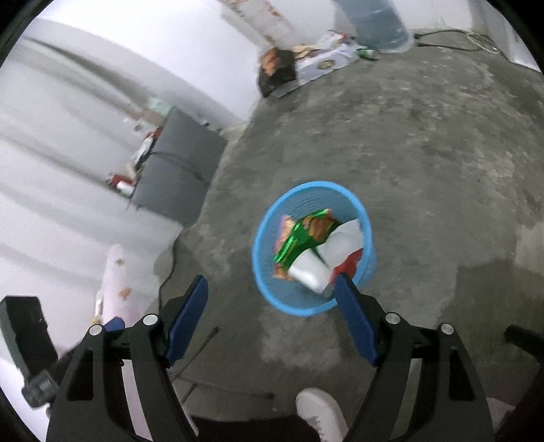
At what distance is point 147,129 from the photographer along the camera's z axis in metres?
0.969

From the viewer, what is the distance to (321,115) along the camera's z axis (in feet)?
2.463

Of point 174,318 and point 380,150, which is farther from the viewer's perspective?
point 380,150

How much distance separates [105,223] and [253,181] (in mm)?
884

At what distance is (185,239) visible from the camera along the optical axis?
47.88 inches

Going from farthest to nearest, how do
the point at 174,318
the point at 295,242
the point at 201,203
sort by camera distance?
the point at 201,203 → the point at 295,242 → the point at 174,318

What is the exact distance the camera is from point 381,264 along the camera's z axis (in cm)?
45.3

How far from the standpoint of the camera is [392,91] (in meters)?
0.546

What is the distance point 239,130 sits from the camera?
1.190 m

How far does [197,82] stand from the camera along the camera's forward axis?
0.898 m

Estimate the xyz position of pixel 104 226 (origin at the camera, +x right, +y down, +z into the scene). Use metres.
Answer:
(-0.941, 0.003, 0.931)

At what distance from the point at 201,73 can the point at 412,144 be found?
3.544 feet

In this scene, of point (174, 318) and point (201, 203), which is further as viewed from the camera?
point (201, 203)

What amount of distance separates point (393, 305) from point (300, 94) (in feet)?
3.253

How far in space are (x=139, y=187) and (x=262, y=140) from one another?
665mm

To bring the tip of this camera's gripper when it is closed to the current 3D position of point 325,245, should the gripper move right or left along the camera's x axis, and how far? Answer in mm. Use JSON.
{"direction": "right", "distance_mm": 105}

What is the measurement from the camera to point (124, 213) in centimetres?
100.1

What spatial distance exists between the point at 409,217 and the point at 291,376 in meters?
0.555

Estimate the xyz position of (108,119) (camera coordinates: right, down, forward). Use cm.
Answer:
(-100.7, -66.5, 90.3)

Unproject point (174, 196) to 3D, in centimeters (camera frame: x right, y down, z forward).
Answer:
(-50.9, -16.1, 105.3)

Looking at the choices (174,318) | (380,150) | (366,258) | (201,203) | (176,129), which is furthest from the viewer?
(201,203)

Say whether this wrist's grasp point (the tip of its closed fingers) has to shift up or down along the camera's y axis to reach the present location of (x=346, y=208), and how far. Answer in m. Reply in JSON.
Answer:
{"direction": "up", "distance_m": 0.068}

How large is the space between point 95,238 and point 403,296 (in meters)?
1.407

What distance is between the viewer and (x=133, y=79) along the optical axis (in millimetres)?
841

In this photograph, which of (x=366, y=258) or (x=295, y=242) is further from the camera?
(x=295, y=242)

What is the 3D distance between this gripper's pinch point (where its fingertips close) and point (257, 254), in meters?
0.320

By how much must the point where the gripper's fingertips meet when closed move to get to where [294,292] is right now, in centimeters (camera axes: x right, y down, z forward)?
(5.4, 10.7, 30.1)
